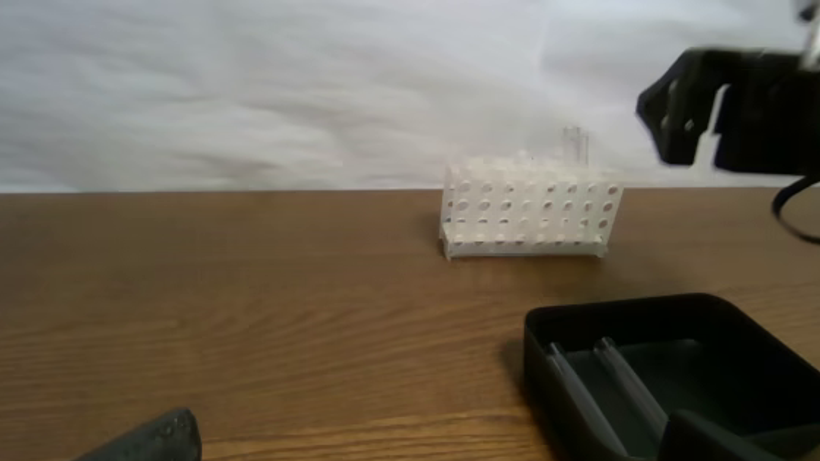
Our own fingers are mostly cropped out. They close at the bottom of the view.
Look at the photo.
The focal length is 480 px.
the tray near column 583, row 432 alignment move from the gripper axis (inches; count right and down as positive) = [+3, +5]
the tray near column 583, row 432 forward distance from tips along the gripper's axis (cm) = 14
